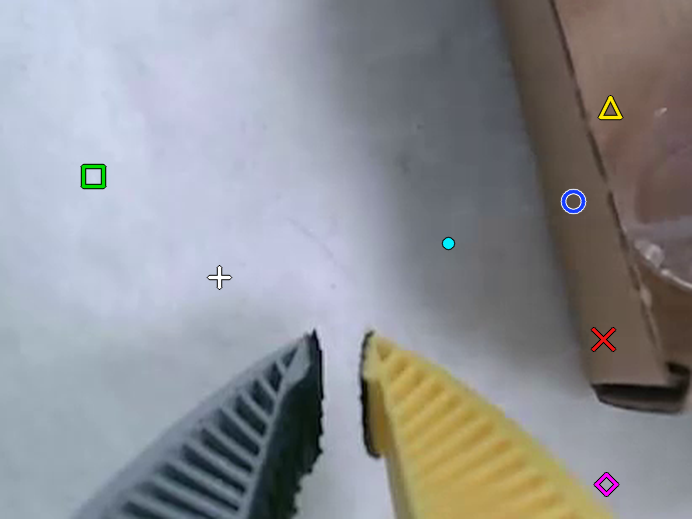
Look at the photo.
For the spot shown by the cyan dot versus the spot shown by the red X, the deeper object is the spot shown by the cyan dot.
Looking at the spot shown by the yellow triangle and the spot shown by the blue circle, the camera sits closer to the spot shown by the blue circle.
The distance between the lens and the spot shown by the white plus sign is 165 millimetres.
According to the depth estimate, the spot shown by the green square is 171 millimetres from the camera.
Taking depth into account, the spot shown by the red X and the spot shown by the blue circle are 26 millimetres apart.
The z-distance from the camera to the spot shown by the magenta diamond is 154 millimetres.
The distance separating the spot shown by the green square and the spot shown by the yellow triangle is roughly 115 millimetres.
